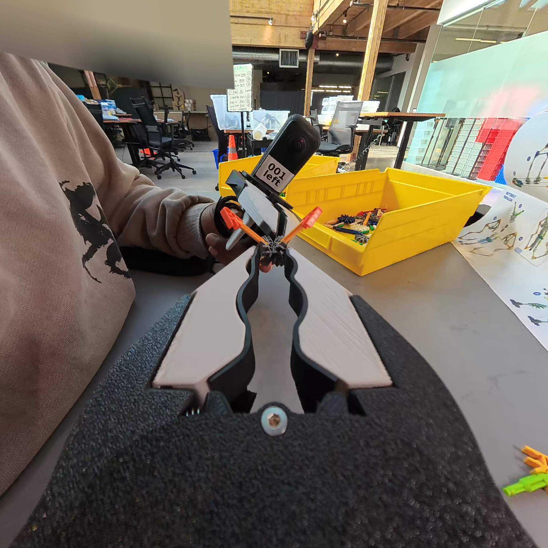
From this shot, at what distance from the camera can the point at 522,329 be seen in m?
0.26

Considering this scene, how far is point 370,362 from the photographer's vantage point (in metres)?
0.07

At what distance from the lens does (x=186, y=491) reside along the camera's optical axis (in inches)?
1.65

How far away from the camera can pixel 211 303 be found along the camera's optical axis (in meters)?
0.09

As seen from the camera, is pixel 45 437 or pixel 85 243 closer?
pixel 45 437

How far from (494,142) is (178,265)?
18.457 feet

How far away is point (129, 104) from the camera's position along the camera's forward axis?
416.2cm

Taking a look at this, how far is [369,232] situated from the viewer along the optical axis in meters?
0.47

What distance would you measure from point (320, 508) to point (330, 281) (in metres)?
0.08

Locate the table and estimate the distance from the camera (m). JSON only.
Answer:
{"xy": [415, 326], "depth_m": 0.264}

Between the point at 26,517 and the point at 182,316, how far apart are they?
0.18 m

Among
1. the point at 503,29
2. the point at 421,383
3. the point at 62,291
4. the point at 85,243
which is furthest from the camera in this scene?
the point at 503,29

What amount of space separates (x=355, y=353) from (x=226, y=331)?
43mm

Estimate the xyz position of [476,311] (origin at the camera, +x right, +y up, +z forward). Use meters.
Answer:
(0.252, -0.047, 0.286)

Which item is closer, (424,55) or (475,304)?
(475,304)

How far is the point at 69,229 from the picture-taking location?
219 millimetres

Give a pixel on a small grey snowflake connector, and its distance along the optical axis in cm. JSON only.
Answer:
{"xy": [272, 252], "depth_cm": 14.2}

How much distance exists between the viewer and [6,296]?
15.9 cm

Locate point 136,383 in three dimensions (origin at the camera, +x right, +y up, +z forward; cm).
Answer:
(-3.8, -3.0, 6.3)

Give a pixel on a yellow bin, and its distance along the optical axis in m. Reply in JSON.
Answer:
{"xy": [415, 237], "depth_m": 0.356}
